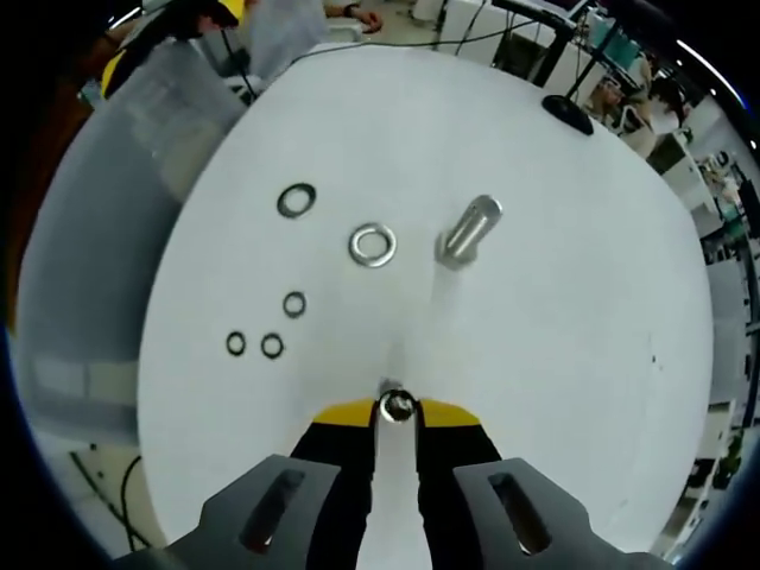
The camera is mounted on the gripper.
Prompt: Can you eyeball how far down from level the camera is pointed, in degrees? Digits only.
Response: 74

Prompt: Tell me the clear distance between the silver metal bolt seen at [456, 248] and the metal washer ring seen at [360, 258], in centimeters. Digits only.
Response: 3

